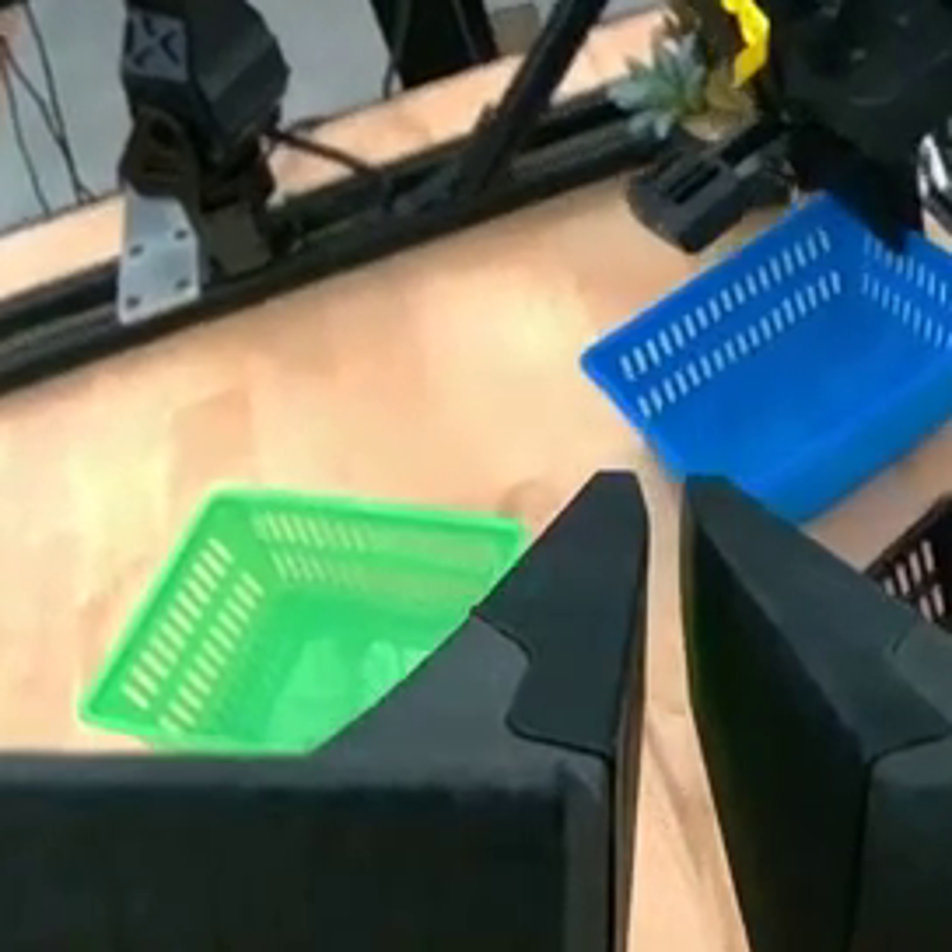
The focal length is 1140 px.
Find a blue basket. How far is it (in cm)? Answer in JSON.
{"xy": [806, 362], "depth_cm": 52.9}
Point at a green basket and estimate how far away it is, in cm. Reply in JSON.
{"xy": [316, 589], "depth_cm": 50.0}
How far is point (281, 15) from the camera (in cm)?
288.5
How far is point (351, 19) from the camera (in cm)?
277.2
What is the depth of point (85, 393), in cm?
64.9
